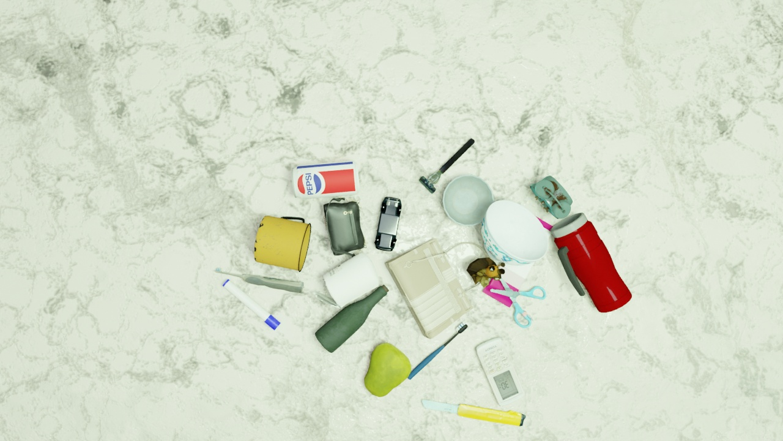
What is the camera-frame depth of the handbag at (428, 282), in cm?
117.0
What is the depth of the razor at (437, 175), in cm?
118.0
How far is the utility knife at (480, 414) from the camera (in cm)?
117.9
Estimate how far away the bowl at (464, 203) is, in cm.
117.2
